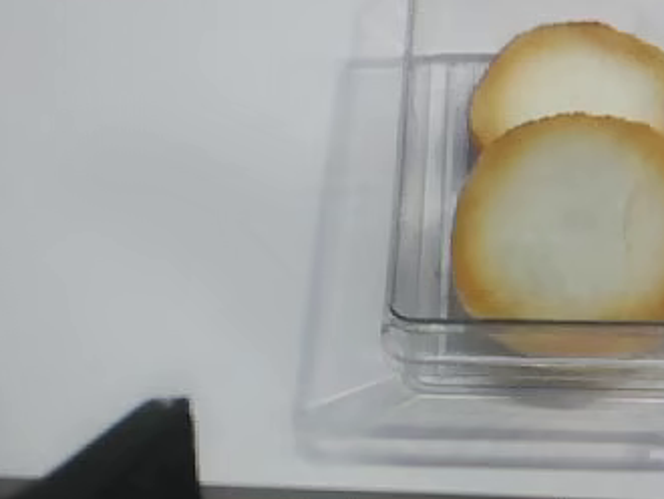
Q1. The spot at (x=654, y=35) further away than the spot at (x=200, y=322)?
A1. Yes

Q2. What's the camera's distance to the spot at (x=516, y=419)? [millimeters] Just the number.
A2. 348

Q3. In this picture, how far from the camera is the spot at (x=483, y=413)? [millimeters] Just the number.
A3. 351

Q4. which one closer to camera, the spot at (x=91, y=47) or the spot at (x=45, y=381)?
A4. spot at (x=45, y=381)

